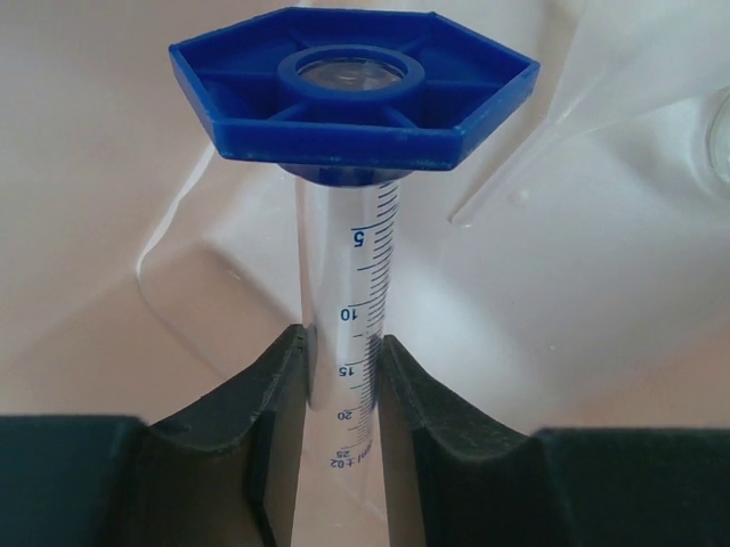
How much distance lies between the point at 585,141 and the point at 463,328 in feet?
0.281

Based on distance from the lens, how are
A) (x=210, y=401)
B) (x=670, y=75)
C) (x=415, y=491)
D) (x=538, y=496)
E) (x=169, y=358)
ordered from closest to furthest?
(x=538, y=496) < (x=415, y=491) < (x=210, y=401) < (x=670, y=75) < (x=169, y=358)

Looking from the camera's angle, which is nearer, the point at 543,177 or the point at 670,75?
the point at 670,75

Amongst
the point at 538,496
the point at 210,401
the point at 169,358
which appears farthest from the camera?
the point at 169,358

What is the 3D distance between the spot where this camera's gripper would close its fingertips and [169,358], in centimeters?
9.0

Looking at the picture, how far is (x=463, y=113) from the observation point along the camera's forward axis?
8.4cm

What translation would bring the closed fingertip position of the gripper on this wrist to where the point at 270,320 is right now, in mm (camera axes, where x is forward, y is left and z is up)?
(86, 38, -3)

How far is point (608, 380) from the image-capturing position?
0.202 m

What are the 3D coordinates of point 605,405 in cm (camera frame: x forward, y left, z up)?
(20.7, -10.0, -5.5)

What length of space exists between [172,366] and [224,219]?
0.068m

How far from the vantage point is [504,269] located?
19.4 centimetres

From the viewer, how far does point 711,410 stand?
0.196 metres

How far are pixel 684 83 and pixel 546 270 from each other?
73 millimetres

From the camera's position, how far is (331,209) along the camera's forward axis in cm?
9.1

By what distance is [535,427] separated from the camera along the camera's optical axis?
0.219m

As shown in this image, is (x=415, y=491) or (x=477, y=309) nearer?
(x=415, y=491)

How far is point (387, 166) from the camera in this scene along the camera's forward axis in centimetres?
7.3

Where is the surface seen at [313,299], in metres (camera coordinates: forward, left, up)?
(0.109, 0.012, -0.006)

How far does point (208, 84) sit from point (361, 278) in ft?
0.152

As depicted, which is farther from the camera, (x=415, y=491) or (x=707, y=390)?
(x=707, y=390)

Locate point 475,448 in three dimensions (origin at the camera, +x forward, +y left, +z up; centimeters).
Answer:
(6.7, -1.5, -2.4)

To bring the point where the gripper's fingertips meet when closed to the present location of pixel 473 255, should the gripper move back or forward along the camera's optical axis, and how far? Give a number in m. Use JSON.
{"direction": "forward", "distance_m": 0.047}

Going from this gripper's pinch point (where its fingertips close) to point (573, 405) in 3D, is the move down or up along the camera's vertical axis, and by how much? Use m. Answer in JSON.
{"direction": "down", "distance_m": 0.036}

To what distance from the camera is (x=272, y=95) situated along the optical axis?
0.086 meters

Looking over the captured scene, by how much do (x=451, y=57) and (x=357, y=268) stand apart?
4.5 centimetres

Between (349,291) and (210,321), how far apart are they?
0.137 meters

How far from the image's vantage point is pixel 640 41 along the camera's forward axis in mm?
153
